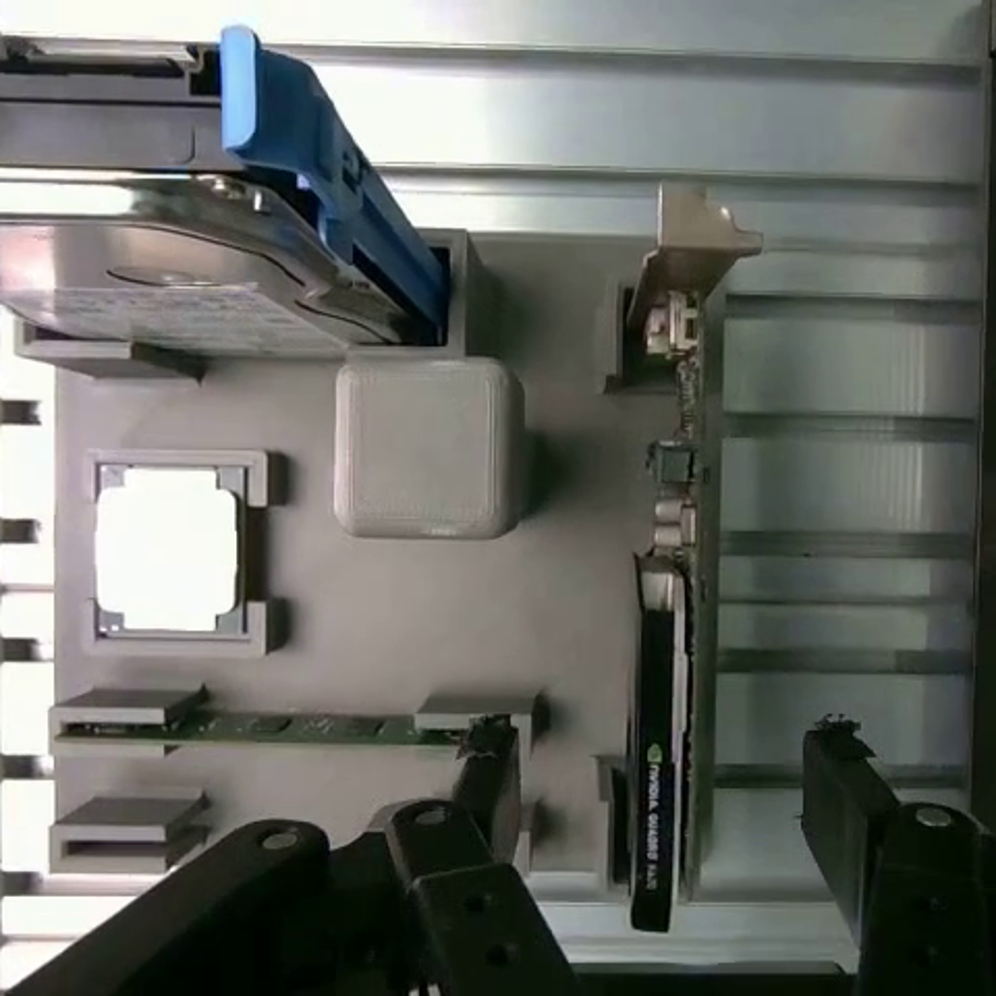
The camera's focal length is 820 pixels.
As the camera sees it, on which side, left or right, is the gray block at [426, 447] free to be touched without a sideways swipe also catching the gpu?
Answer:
Left.
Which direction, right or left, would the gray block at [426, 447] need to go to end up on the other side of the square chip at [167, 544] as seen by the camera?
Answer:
Left.
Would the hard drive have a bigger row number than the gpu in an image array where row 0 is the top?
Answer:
No.
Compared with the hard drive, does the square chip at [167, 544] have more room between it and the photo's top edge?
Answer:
Yes.
